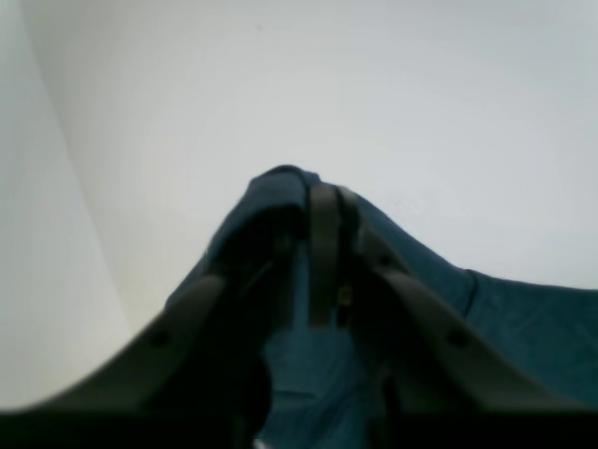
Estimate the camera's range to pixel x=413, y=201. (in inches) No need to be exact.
approximately 20 inches
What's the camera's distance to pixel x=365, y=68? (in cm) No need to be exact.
approximately 48 centimeters
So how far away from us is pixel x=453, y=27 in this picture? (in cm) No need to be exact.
approximately 44 centimeters
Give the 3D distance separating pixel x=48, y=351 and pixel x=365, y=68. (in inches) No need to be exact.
approximately 28 inches
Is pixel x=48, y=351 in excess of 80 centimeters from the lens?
no
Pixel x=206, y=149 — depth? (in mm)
approximately 576 millimeters
